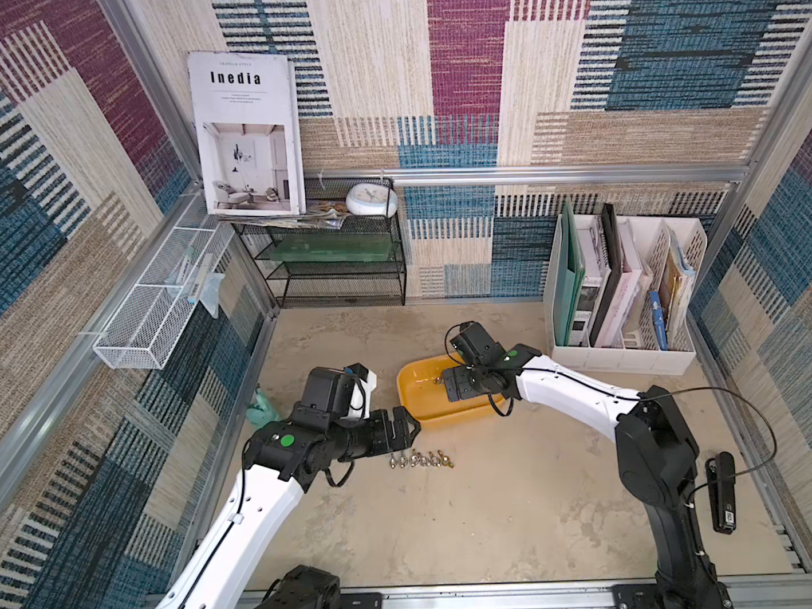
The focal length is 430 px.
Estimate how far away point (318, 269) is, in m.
1.171
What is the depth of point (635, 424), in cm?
52.3
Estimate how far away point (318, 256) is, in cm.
96.7
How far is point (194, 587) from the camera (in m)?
0.408
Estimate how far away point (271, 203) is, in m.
0.819
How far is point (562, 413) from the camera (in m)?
0.630
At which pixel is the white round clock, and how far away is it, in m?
(362, 197), 0.918 m
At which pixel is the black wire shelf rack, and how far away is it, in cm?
(300, 256), 95.1 cm
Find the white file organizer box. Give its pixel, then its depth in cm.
(628, 289), 95.8 cm
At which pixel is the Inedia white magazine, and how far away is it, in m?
(252, 162), 0.800 m
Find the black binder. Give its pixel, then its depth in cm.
(607, 211), 97.2 cm
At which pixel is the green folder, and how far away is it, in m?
(570, 281), 0.856 m
